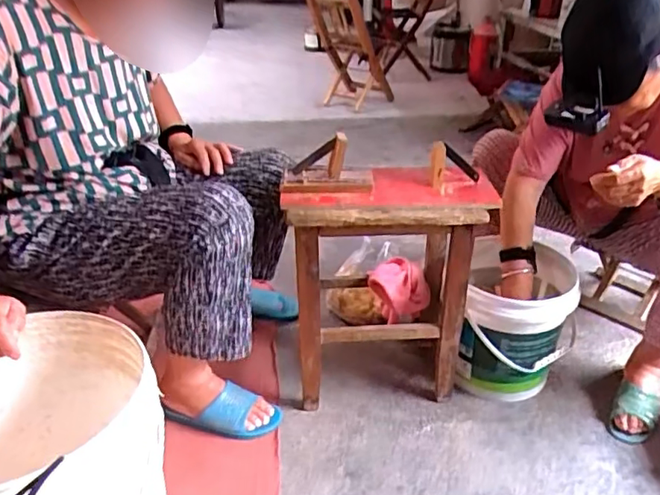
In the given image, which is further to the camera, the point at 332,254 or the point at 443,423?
the point at 332,254

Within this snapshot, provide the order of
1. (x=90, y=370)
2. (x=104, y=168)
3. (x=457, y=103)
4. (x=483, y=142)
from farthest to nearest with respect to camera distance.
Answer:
(x=457, y=103), (x=483, y=142), (x=104, y=168), (x=90, y=370)

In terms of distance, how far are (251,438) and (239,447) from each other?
26 millimetres

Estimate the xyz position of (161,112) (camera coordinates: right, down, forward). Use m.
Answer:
(-0.344, -0.278, 1.201)

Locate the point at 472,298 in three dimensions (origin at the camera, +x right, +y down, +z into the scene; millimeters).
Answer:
(268, 96, 1069)

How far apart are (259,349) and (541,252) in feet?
2.070

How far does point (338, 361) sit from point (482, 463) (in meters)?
0.393

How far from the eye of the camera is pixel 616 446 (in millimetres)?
1061

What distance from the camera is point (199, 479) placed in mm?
994

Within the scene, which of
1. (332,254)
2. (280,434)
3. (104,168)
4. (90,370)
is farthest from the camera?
(332,254)

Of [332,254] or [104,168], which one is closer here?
[104,168]

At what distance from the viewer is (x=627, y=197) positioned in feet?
3.009

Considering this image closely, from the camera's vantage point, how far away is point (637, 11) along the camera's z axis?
869 mm

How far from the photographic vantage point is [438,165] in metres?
1.042

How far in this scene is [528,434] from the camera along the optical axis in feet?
3.565

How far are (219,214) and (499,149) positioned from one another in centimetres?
69.8

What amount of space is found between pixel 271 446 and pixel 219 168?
527 millimetres

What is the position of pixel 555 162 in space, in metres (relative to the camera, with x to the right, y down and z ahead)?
(0.458, -0.174, 1.145)

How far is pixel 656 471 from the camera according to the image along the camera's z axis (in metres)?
1.014

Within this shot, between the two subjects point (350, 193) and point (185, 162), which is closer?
point (350, 193)

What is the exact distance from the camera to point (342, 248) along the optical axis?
165.2cm

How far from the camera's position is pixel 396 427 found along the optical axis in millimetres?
1099

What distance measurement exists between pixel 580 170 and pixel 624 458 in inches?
22.65
